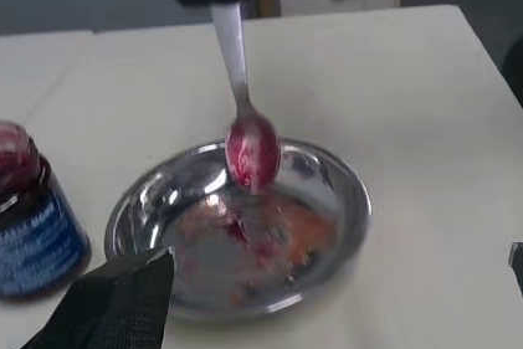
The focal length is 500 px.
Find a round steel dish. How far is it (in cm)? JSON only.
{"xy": [252, 255], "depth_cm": 26.7}
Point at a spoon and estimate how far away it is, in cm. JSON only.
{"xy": [252, 140], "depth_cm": 23.8}
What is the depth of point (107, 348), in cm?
6.8
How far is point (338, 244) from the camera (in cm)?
25.7
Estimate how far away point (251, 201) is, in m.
0.298
